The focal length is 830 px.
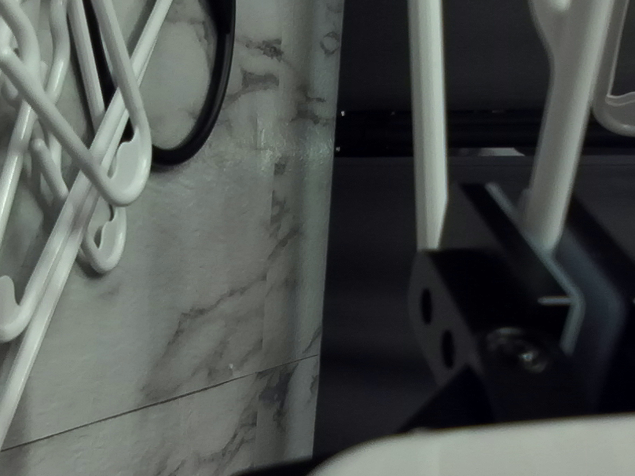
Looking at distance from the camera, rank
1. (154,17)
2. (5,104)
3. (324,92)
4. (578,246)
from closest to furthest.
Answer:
(578,246), (5,104), (154,17), (324,92)

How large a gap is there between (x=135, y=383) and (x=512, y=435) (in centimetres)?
30.9

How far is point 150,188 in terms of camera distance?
0.374m

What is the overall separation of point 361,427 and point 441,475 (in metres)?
0.760

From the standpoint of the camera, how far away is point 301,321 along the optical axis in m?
0.652

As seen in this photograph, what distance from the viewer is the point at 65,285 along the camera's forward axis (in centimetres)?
30.4

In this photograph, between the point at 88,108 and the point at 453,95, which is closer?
the point at 88,108

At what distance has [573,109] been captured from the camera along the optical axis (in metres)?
0.141

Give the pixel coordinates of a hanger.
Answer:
[561,108]

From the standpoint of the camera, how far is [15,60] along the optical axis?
220mm

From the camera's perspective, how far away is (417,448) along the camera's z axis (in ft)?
0.257

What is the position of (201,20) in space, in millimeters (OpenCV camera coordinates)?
(-60, -112, 428)

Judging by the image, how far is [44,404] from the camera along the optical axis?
0.293 meters

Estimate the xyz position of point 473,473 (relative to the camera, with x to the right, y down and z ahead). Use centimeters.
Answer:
(1.3, 2.1, 7.6)

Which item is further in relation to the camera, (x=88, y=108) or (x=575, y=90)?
(x=88, y=108)

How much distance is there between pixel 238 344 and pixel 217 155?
123 mm

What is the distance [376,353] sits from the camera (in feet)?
2.664

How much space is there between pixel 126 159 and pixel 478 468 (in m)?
0.279
